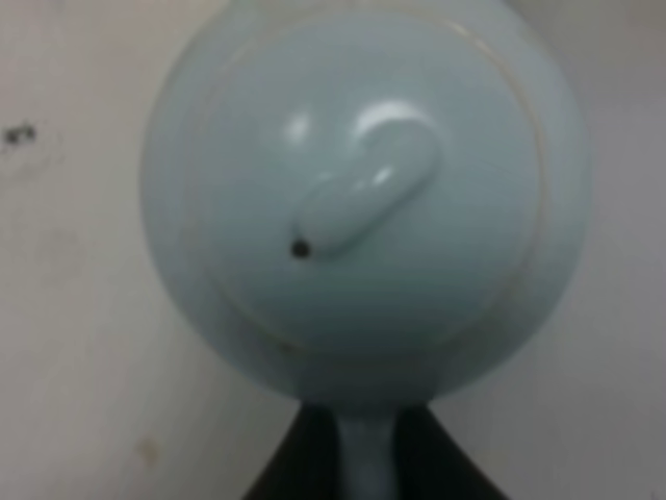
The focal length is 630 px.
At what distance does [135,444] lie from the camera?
0.245 m

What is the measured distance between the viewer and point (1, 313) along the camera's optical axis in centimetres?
21.1

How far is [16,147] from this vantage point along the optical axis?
209mm

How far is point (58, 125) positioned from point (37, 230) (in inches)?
1.43

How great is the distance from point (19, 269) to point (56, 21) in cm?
8.4

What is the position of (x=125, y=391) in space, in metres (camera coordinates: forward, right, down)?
(0.242, -0.079, 0.053)

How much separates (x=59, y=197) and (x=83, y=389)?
0.070m

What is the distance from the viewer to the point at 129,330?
0.789ft

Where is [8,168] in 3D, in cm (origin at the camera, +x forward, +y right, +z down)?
(20.9, -10.6, -2.7)

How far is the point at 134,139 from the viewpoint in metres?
0.234

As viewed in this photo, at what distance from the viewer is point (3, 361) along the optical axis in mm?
213

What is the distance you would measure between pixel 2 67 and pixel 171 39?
60mm

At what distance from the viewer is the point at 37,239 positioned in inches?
8.55

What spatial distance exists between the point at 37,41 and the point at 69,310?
0.092 metres

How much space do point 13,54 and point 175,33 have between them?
0.058 metres

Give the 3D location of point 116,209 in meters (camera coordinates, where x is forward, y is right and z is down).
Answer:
(0.233, -0.080, -0.015)

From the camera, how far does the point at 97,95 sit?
22.4cm

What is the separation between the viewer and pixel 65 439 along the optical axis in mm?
229
